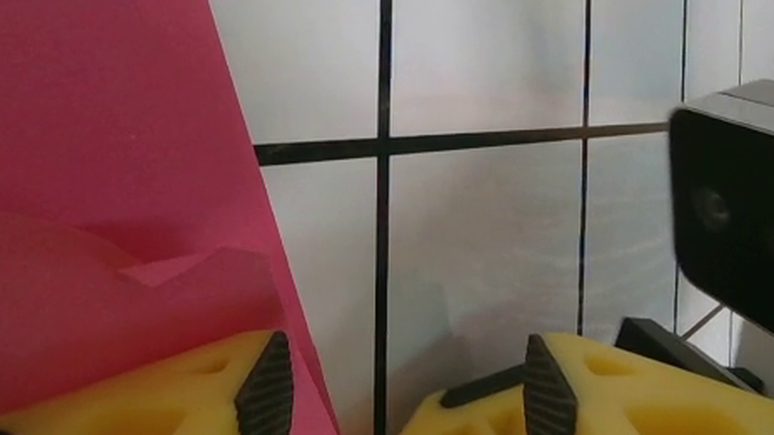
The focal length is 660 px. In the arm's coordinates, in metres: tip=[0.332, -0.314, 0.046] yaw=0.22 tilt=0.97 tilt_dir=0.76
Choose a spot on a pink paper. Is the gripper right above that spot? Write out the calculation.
Pink paper: at (52, 80)
Spot straight below the gripper: (260, 317)
Gap right in the picture ≈ -0.033 m
Gap up in the picture ≈ 0.040 m
Picture right, in the arm's axes = (cos(yaw), sin(yaw)) = (cos(0.22), sin(0.22)) = (0.976, 0.218)
Picture up, in the arm's axes = (-sin(yaw), cos(yaw)) = (-0.218, 0.976)
Move = gap right * picture right + gap up * picture up = -0.033 * (0.976, 0.218) + 0.040 * (-0.218, 0.976) = (-0.041, 0.032) m
Goal = tip + move = (0.332, -0.314) + (-0.041, 0.032) = (0.291, -0.282) m
Length of the move = sqrt((-0.041)^2 + 0.032^2) = 0.052 m
Lined up (within 0.02 m)? 0.052 >= 0.02, so no
